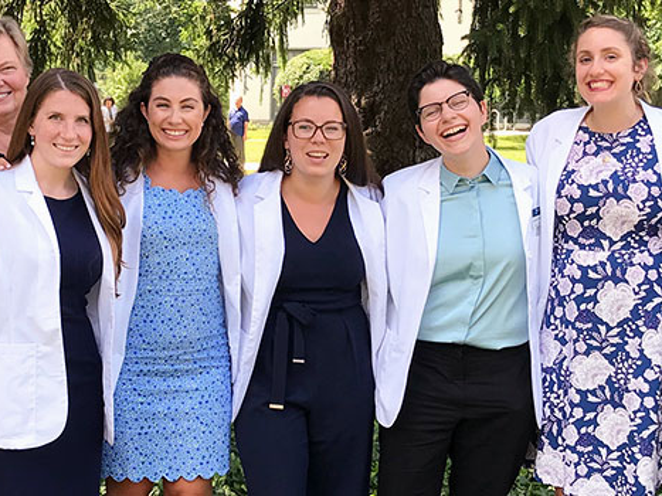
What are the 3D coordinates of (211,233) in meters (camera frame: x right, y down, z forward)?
(-0.37, -0.05, 3.45)

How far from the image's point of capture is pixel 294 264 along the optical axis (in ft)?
11.3

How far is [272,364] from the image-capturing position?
3.44m

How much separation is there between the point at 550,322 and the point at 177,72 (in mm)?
1411

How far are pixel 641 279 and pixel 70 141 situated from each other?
1.75 metres

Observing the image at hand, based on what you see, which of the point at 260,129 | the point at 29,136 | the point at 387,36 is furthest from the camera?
the point at 260,129

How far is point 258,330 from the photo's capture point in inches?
136

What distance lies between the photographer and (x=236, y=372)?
3508 mm

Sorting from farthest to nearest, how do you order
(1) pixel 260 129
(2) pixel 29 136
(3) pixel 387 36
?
1. (1) pixel 260 129
2. (3) pixel 387 36
3. (2) pixel 29 136

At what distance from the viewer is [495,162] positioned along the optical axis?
3581mm

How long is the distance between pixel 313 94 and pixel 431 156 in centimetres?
307

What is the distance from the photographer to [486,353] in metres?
3.46

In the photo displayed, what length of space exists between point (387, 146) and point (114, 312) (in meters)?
3.57

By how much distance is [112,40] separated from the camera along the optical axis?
24.9 feet

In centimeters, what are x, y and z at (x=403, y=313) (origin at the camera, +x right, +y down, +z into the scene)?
(23, 21, 348)

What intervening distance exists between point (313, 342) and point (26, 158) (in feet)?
3.37

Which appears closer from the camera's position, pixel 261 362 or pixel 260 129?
pixel 261 362

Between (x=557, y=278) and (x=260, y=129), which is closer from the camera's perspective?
(x=557, y=278)

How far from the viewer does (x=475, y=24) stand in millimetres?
6351

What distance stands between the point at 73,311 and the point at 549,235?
1469 mm

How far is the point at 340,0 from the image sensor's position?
675cm

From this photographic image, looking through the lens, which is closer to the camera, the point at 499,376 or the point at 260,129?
the point at 499,376

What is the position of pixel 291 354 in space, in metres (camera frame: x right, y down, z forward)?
(-0.12, 0.33, 3.44)
